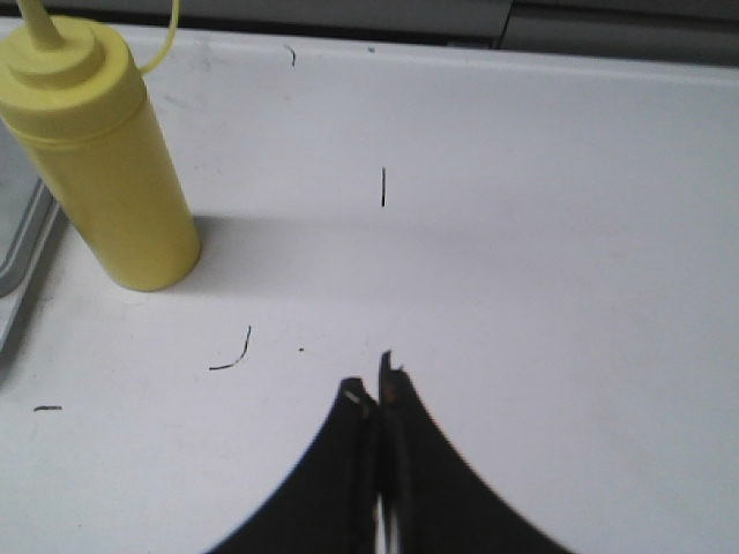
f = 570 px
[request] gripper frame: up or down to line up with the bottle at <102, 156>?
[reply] Move the gripper up.
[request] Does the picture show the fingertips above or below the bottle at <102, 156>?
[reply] In the picture, the fingertips are below the bottle at <102, 156>.
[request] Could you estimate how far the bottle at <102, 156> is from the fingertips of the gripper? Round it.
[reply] That's about 8 inches.
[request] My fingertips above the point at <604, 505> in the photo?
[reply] Yes.
